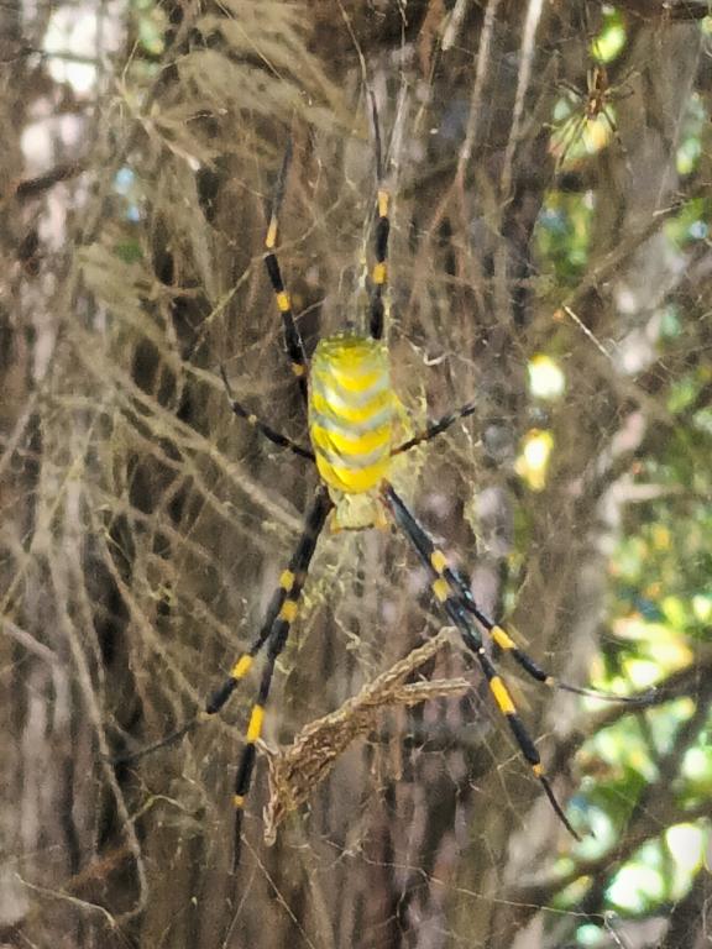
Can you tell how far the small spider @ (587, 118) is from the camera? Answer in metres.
Somewhere near 0.167 metres.
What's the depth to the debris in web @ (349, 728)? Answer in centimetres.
Looks like 17.0 centimetres.
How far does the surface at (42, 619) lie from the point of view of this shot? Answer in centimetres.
I'd say 17.2 centimetres.
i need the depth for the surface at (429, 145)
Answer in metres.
Roughly 0.167 metres.
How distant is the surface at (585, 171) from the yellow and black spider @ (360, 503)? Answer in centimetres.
About 4.8 centimetres.
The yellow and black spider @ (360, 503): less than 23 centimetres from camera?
Yes.
